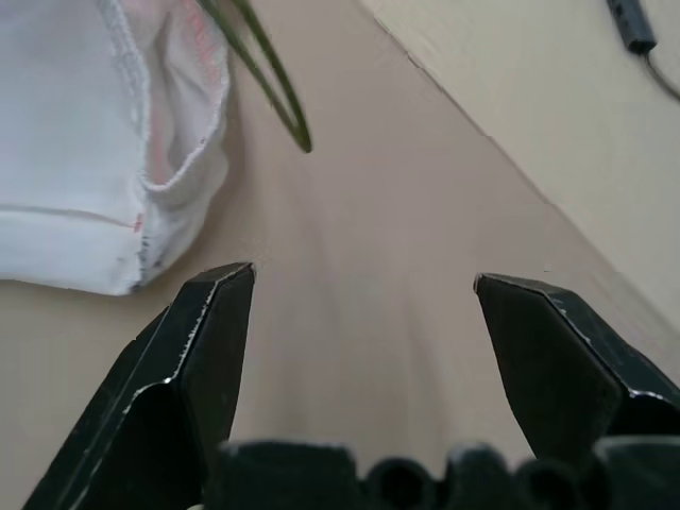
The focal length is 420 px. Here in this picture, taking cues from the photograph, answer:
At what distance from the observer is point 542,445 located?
74 millimetres

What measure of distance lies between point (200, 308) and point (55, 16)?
0.262 meters

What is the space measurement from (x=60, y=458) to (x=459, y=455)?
0.176ft

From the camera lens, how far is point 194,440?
6.2cm

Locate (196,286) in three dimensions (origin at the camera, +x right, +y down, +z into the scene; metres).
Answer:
(-0.025, 0.006, 0.075)

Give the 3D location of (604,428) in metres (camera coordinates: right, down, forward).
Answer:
(0.039, 0.026, 0.061)

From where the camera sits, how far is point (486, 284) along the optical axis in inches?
3.95

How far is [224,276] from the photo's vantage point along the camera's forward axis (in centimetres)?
8.0

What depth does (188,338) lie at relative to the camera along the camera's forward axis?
0.063m

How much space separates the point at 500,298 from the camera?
0.092 metres

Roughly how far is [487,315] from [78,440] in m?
0.084

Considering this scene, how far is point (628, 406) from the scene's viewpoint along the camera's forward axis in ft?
0.190

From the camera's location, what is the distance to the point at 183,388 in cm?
5.8

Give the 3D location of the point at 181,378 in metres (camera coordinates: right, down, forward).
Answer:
(-0.021, 0.017, 0.058)

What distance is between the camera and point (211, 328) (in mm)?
68
